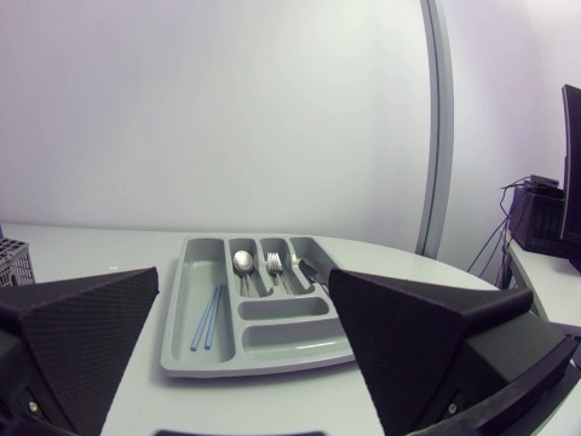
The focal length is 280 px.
Quick one: the spot at pixel x=292, y=275 nearer the lens than the spot at pixel x=165, y=33? Reply YES or NO. Answer: YES
Quick one: the spot at pixel x=478, y=265 nearer the lens than the spot at pixel x=433, y=120? Reply YES or NO. Answer: NO
Quick one: the spot at pixel x=185, y=246 nearer the lens than the spot at pixel x=212, y=223? Reply YES or NO. Answer: YES
How far back from the lens is the spot at pixel x=435, y=28? A rough figure will do. Answer: That's 54cm.
Estimate how far the spot at pixel x=435, y=28 lies from the spot at pixel x=292, y=275 in the physical scene. A rough figure will do. Answer: About 73cm.
